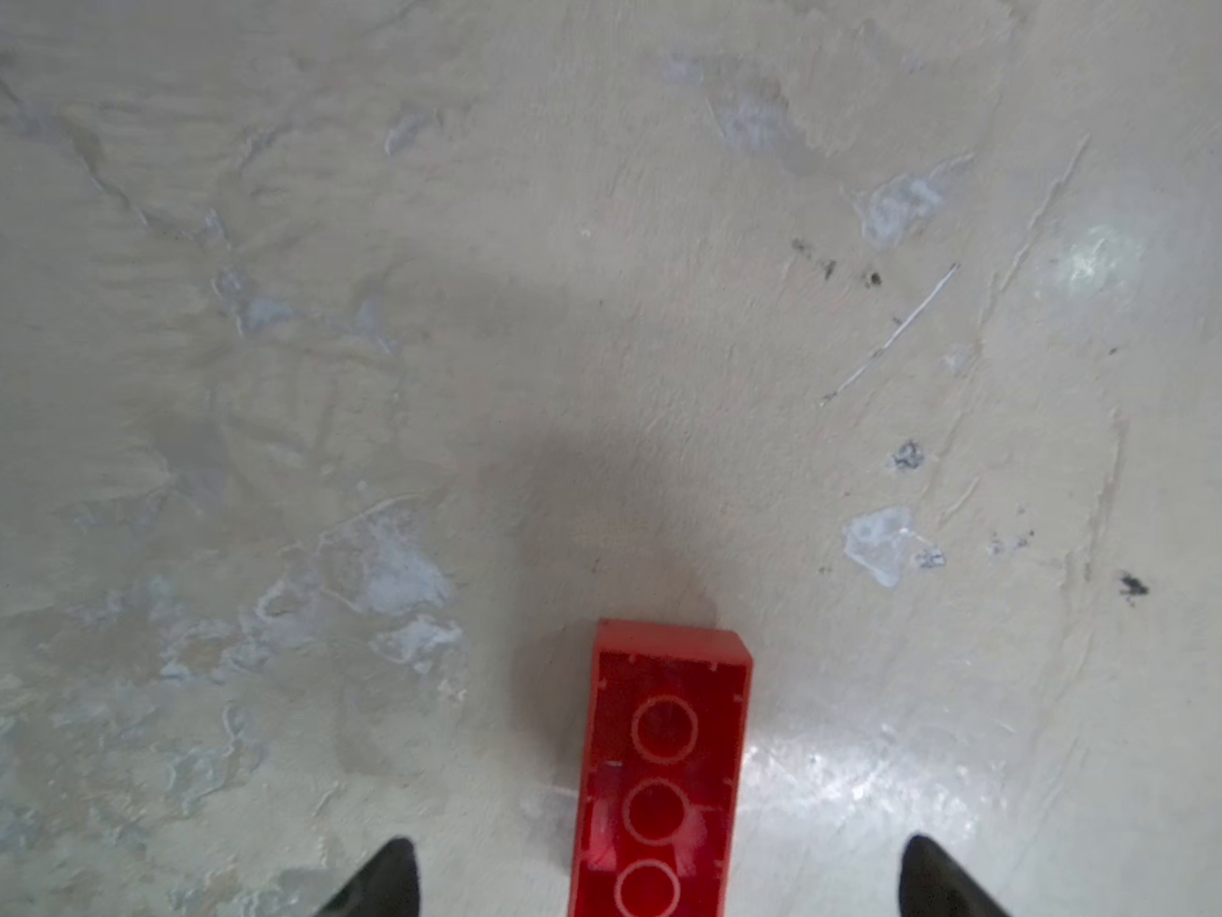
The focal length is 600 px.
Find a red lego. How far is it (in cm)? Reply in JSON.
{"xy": [664, 748], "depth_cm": 11.9}
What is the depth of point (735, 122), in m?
0.13
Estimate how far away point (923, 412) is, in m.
0.14
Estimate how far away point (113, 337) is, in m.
0.13
